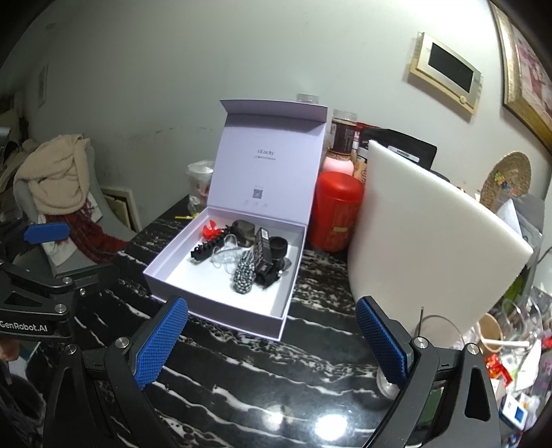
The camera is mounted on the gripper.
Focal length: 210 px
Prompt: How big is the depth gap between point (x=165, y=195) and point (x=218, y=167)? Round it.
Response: Looks like 36 centimeters.

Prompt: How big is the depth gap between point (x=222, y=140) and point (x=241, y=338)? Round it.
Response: Looks like 16 centimeters.

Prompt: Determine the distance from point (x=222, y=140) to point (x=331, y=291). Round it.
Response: Somewhere around 39 centimeters.

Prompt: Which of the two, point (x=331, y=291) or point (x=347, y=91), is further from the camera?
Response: It would be point (x=347, y=91).

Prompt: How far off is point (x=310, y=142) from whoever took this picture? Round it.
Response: It's 40 centimeters away.

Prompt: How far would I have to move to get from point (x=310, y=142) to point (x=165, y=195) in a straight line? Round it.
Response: I get 66 centimeters.

